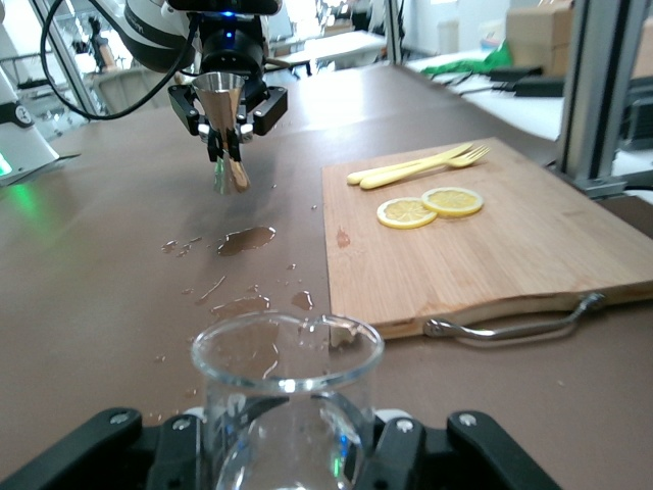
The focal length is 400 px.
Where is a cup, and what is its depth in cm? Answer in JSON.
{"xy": [289, 410], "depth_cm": 10.4}
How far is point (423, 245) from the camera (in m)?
0.331
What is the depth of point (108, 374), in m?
0.286
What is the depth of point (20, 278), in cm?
44.8
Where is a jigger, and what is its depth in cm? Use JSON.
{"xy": [218, 89], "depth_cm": 31.4}
